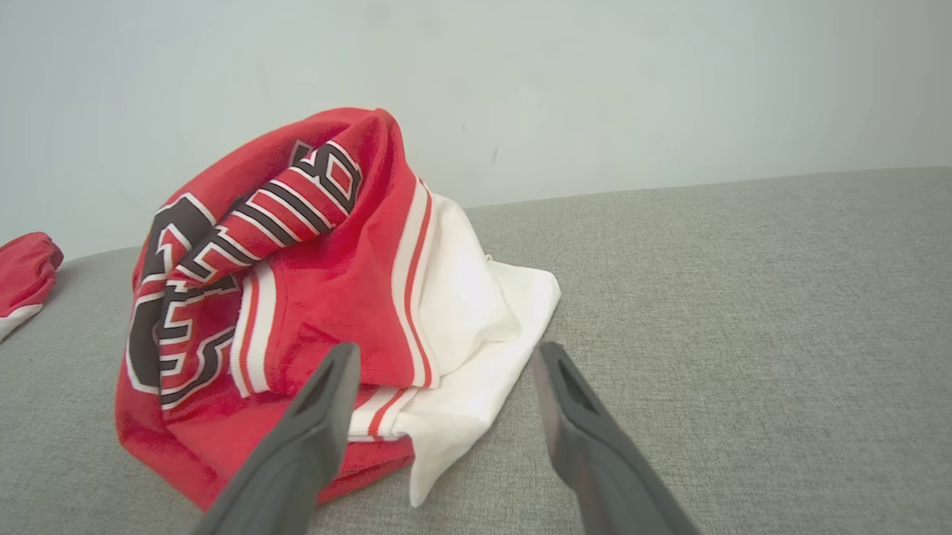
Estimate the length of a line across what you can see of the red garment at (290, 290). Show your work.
Physical size ≈ 14.8 cm
Edge pixels: (119, 382), (429, 217)
Apparent size = √((429 − 119)² + (382 − 217)²) = 351 px
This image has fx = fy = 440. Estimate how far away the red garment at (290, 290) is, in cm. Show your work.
Distance = focal length × physical size ÷ apparent size = 440 × 14.8 ÷ 351 = 18.6 cm
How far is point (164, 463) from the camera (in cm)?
16.7
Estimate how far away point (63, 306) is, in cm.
36.3
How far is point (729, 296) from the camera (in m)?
0.22
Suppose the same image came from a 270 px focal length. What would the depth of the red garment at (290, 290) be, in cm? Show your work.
Distance = focal length × physical size ÷ apparent size = 270 × 14.8 ÷ 351 = 11.4 cm
